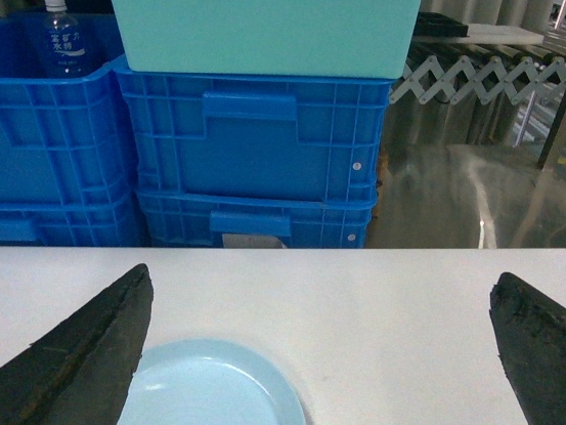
### How much must you move, and which ways, to put your fingers on the blue tray at (210, 389) (millimetres)? No need to be exact.
I'd say 74 millimeters left, 250 millimeters down and 137 millimeters forward.

